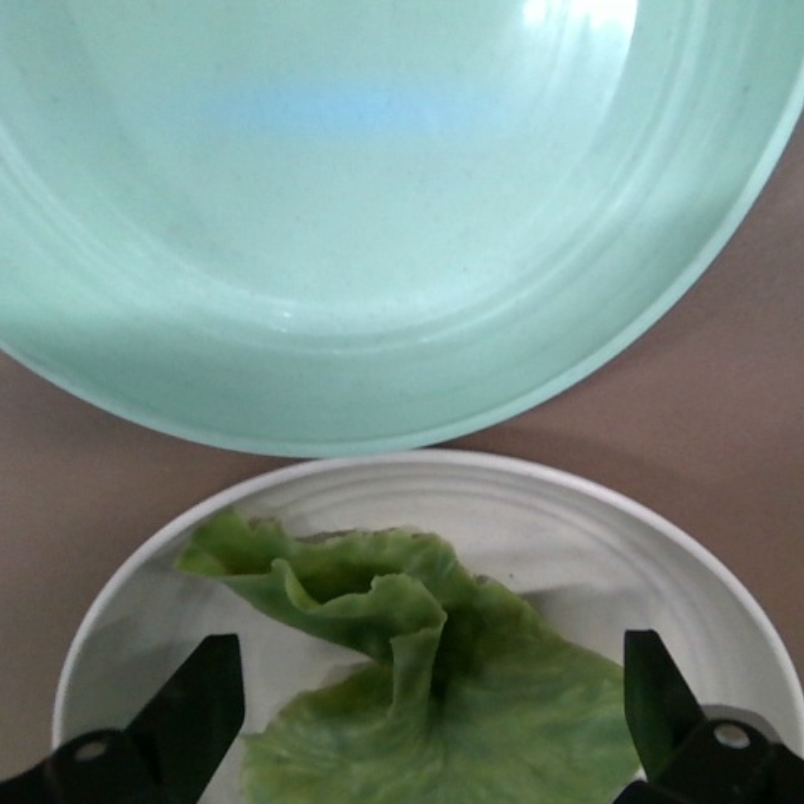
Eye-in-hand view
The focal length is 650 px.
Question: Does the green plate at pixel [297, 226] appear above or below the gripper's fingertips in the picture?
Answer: Above.

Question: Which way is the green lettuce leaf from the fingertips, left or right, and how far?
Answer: 1.0 cm right.

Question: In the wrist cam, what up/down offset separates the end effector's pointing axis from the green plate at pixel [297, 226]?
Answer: 10.1 cm up.

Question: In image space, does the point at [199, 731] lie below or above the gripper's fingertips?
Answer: Below.

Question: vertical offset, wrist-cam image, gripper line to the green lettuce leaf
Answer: 1.8 cm down.

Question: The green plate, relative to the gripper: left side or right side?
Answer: Left.

